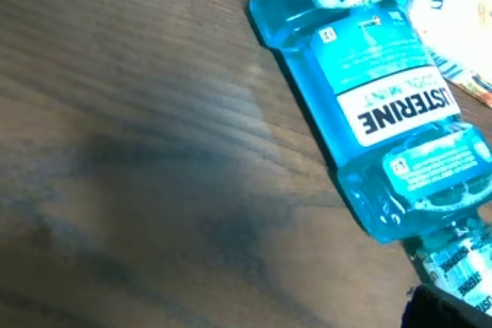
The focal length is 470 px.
I need to line up with the blue Listerine bottle @ 420,170. How far sideways? Don't use digits. Right by four inches
In this picture, how far from the camera is the blue Listerine bottle @ 420,170? Don't use digits. Seven inches
